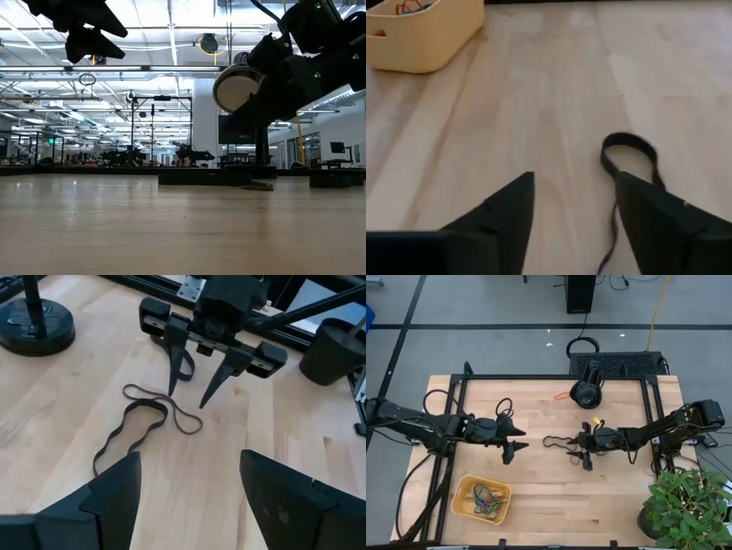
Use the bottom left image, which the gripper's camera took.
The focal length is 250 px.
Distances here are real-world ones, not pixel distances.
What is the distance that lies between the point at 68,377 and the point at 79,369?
0.076ft

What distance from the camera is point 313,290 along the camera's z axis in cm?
96.5

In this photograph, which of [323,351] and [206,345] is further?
[323,351]

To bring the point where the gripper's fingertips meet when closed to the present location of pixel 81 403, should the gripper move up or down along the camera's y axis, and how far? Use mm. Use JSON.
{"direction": "up", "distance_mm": 34}

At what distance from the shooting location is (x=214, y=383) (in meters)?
0.296

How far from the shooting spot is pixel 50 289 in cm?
50.0

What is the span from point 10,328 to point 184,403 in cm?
29.6

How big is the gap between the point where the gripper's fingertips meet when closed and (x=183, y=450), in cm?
24.4

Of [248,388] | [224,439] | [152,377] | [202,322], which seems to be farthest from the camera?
[248,388]

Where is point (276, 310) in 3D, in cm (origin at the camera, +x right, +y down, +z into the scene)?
(25.3, -27.7, 68.9)

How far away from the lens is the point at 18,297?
453 mm

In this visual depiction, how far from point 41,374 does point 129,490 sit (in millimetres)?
355

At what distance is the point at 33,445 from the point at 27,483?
0.049 m

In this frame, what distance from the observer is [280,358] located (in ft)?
0.946

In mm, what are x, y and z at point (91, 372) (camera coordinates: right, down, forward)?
(-149, -65, 393)

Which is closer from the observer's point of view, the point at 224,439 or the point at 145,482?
the point at 145,482

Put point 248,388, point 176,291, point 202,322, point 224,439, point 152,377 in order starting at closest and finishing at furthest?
1. point 202,322
2. point 224,439
3. point 152,377
4. point 248,388
5. point 176,291

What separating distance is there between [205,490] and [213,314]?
0.218m

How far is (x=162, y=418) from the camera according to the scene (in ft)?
1.237

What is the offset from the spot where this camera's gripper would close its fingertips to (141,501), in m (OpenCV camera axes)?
(-0.053, 0.087, 0.183)

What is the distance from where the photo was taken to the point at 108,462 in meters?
0.310

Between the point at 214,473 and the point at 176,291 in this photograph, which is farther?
the point at 176,291

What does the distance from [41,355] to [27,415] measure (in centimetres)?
11.8

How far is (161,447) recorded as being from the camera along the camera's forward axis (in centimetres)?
34.5

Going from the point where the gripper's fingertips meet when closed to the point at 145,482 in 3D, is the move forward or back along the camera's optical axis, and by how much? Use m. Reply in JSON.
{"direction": "forward", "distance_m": 0.199}

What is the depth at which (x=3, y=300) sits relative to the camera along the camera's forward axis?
0.433 metres

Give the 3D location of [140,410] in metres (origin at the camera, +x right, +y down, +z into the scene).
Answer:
(-0.066, -0.003, 0.373)
